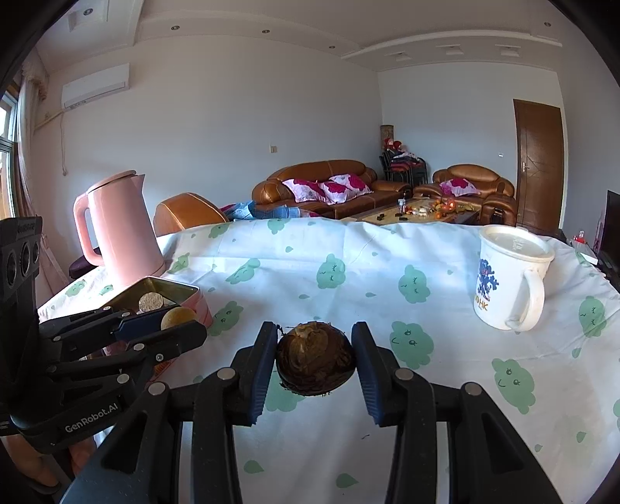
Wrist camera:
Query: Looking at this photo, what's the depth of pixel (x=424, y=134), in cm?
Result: Maybe 336.4 centimetres.
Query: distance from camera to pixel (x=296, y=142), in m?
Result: Estimated at 2.914 metres.
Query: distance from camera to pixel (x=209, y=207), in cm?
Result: 131.3 centimetres or so.
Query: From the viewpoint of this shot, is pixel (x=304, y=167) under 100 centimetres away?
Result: no
